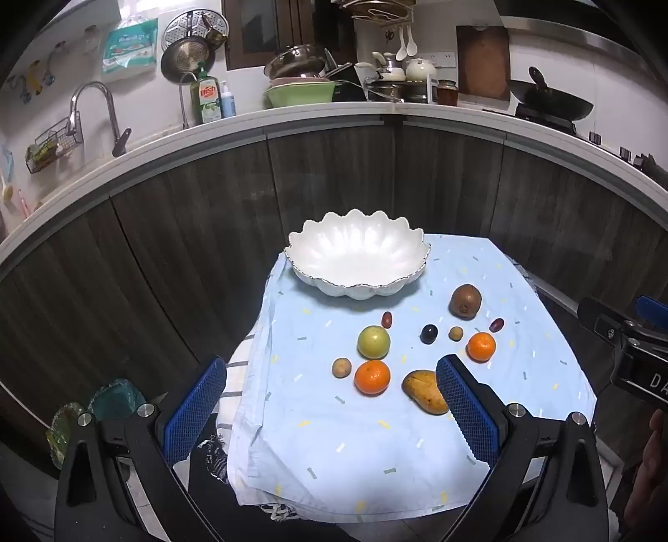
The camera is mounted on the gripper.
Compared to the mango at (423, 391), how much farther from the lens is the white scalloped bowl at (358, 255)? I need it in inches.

11.2 inches

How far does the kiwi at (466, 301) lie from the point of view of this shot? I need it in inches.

15.1 inches

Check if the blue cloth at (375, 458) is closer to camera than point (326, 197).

yep

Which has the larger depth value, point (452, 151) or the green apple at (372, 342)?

point (452, 151)

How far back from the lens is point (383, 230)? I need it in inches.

22.9 inches

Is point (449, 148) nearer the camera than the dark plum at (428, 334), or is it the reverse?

the dark plum at (428, 334)

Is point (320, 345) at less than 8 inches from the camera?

nope

